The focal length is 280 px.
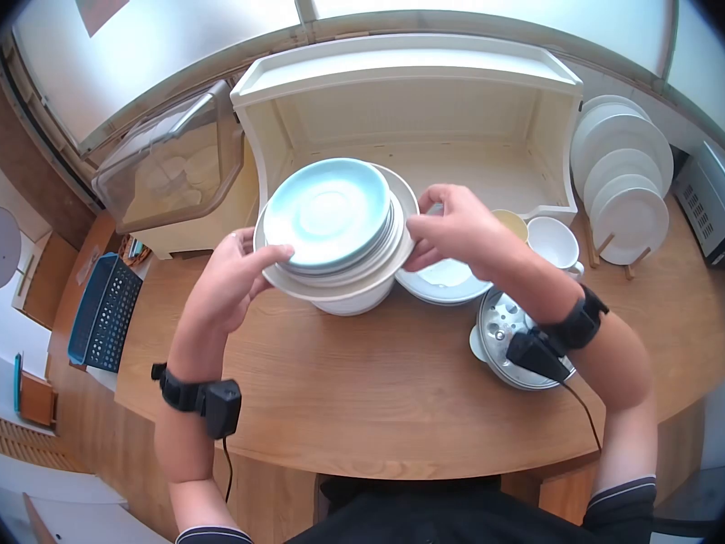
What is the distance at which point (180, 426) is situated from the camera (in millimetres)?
200

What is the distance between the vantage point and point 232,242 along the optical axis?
0.26m

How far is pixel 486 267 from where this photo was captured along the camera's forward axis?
21.1cm

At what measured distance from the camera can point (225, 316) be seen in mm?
227

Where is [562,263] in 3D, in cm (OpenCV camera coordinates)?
(33.9, -1.7, 38.8)

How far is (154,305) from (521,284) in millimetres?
641

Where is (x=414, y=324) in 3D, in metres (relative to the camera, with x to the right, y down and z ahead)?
(0.077, 0.078, 0.408)

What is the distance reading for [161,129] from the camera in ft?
1.03

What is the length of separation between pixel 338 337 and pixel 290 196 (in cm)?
22.0

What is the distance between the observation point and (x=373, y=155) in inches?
23.91

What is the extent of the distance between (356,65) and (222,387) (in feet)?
1.42

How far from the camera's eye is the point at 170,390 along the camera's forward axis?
0.653ft

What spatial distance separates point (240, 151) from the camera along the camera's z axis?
16.86 inches

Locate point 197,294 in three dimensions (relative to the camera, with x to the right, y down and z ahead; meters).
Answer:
(-0.142, 0.019, 0.211)

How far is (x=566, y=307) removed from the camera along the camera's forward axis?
7.26 inches

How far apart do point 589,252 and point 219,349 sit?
0.61m

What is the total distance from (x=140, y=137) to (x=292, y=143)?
0.34 m

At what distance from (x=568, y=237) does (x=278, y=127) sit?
0.59 m
